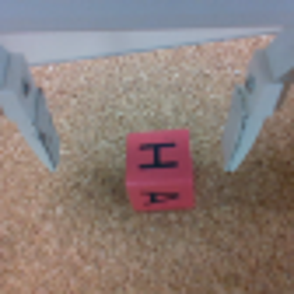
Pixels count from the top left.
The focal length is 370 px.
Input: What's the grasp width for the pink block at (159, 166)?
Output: Just about 3 cm.
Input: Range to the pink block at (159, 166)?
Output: Depth: 19 cm.
